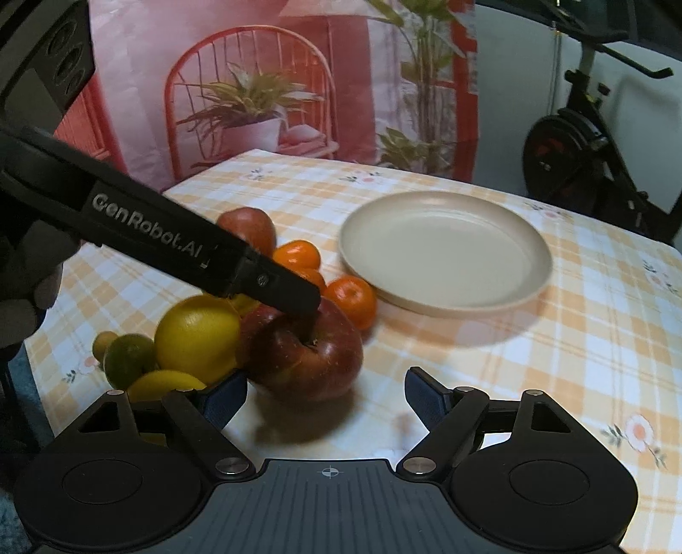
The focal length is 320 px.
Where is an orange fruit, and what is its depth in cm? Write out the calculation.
Position in the image: (351, 293)
Endpoints: (335, 280), (375, 317)
Span in the image = √((375 - 335)² + (317 - 280)²) = 54 px
Physical span ≈ 3.8 cm
Depth = focal length × physical span / span in the image = 320 × 3.8 / 54 = 22.5 cm
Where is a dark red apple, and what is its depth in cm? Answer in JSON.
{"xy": [301, 358], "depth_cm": 13.9}
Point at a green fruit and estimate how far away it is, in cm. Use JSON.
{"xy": [131, 354], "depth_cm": 17.5}
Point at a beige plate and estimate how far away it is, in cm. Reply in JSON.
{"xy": [443, 255], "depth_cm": 27.7}
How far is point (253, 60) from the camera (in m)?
0.561
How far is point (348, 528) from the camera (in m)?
0.040
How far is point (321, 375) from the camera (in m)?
0.139
